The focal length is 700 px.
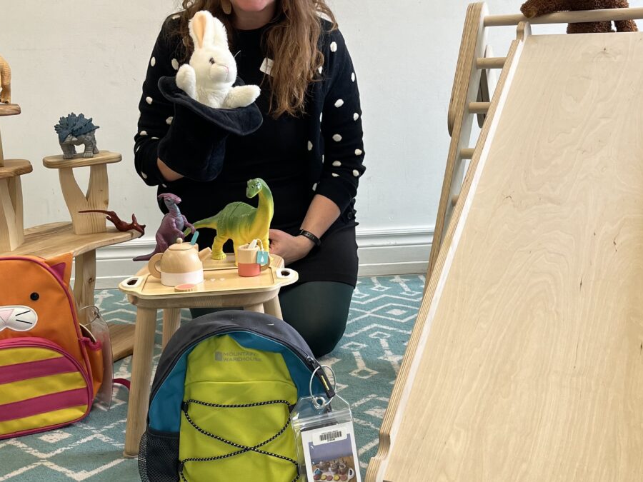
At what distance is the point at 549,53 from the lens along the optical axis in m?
1.37

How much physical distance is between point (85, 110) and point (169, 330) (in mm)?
1104

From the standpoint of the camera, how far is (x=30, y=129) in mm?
2102

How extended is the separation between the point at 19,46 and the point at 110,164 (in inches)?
16.6

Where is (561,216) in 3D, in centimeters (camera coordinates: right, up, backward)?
(39, 4, -114)

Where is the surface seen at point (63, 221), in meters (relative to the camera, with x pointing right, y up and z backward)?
(-0.80, 0.06, -2.17)

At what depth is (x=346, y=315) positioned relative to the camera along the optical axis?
164 centimetres

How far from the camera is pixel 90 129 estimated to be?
65.0 inches

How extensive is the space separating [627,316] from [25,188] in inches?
70.0

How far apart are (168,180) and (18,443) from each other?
1.99 ft

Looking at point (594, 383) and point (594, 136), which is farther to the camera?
point (594, 136)

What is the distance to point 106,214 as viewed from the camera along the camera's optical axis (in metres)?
1.68

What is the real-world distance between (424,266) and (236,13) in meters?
1.13

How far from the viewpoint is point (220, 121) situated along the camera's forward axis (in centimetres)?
110

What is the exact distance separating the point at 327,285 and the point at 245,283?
497 mm

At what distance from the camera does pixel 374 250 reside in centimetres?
232

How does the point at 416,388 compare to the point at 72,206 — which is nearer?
the point at 416,388

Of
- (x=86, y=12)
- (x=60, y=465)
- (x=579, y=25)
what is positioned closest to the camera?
(x=60, y=465)

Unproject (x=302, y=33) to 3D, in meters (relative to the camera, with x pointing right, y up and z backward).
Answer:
(-0.04, 0.43, -1.47)

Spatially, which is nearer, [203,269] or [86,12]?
[203,269]

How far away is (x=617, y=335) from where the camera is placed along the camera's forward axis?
3.25ft

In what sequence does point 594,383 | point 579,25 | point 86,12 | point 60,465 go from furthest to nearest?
point 86,12, point 579,25, point 60,465, point 594,383

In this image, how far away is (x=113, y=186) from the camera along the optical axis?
2.18 metres
